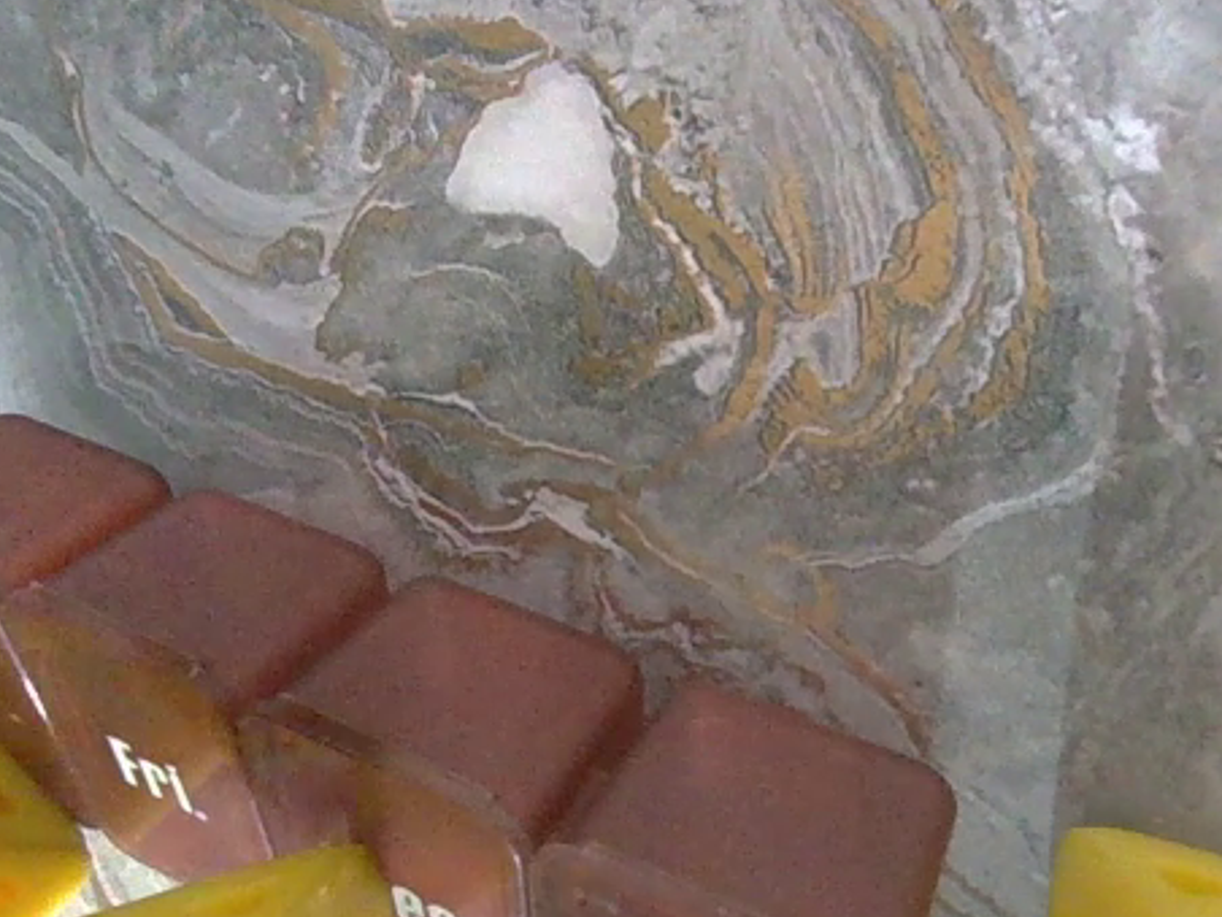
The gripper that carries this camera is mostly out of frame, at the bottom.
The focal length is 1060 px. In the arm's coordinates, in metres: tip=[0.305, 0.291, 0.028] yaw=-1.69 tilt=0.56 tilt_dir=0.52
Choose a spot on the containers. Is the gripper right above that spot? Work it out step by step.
Containers: pixel (460, 731)
Where the gripper would land: (718, 888)
Error right in the image ≈ -0.016 m
Error up in the image ≈ 0.016 m
Image right, in the arm's axes = (cos(yaw), sin(yaw)) = (cos(-1.69), sin(-1.69)) = (-0.119, -0.993)
Image up, in the arm's axes = (-sin(yaw), cos(yaw)) = (0.993, -0.119)
Move = error right × image right + error up × image up = -0.016 × (-0.119, -0.993) + 0.016 × (0.993, -0.119) = (0.018, 0.014) m
Goal = tip + move = (0.305, 0.291) + (0.018, 0.014) = (0.323, 0.305) m
Length of the move = √(0.018² + 0.014²) = 0.023 m
Lined up (within 0.02 m)? 0.023 ≥ 0.02, so no
